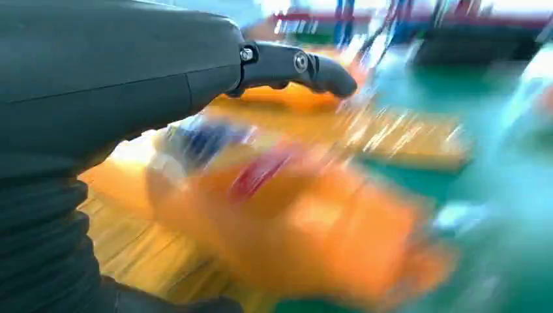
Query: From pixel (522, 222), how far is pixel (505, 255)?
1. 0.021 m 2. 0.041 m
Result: 2.
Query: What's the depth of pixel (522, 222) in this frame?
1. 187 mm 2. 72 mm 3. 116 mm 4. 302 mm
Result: 1.
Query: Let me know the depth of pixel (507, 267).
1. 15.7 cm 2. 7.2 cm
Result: 1.
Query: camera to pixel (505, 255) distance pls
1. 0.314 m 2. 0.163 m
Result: 2.
